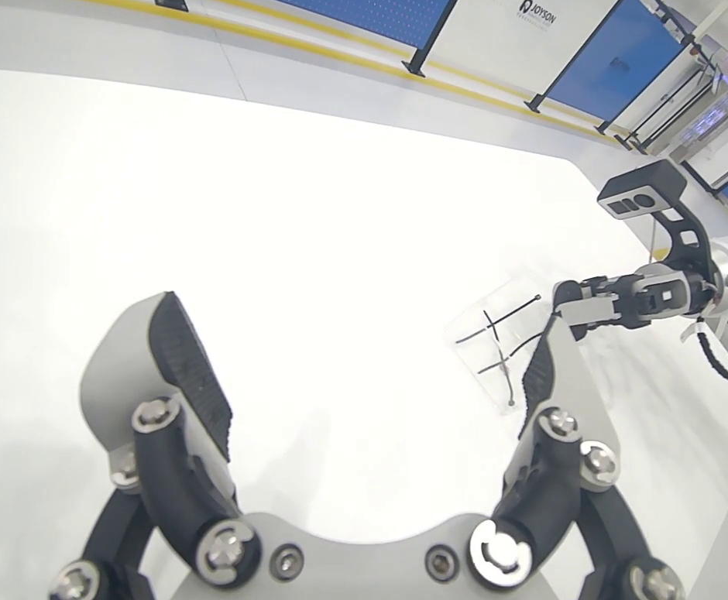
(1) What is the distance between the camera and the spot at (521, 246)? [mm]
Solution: 491 millimeters
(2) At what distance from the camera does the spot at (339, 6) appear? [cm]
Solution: 195.5 centimeters
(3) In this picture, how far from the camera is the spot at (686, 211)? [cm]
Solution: 31.5 centimeters
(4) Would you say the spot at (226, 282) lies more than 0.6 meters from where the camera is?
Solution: Nope
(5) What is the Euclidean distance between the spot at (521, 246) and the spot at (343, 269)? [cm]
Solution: 28.6 centimeters
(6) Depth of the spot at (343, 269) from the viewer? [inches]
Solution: 12.7 inches
